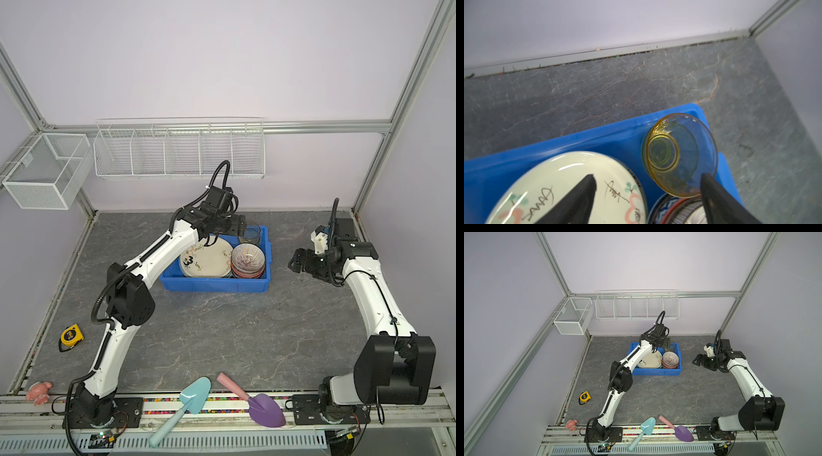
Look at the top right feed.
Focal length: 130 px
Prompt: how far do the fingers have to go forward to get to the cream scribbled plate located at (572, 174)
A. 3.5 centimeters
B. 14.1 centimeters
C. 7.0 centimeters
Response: C

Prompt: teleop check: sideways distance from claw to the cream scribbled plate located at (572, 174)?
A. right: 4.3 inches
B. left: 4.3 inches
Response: B

